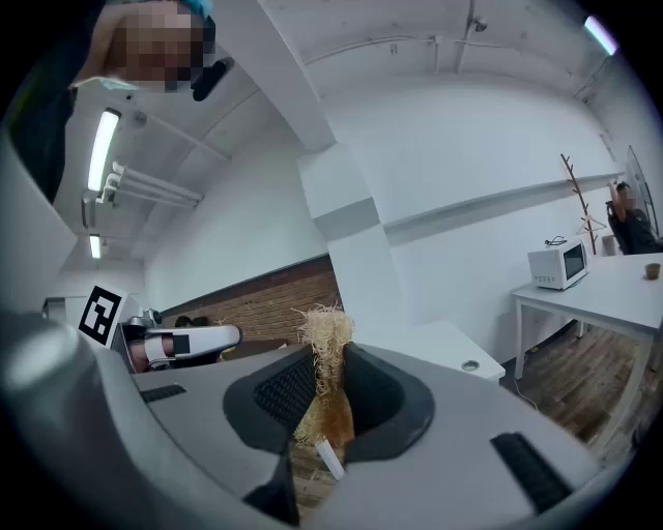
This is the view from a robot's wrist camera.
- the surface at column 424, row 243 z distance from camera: 106.0 cm.
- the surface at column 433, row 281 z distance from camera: 103.4 cm.
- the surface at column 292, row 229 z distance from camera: 124.9 cm.
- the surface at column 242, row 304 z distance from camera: 157.4 cm.
